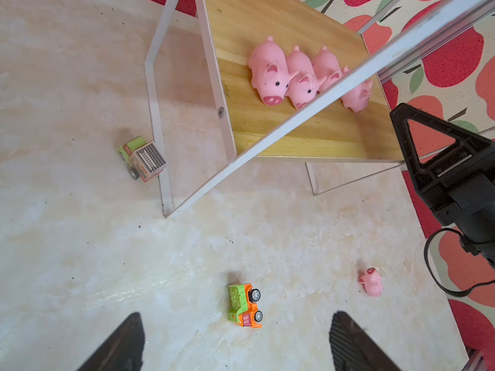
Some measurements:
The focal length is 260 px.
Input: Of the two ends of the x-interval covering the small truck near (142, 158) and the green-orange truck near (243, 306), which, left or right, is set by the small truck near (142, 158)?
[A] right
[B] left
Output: B
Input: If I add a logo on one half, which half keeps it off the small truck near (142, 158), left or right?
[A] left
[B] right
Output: B
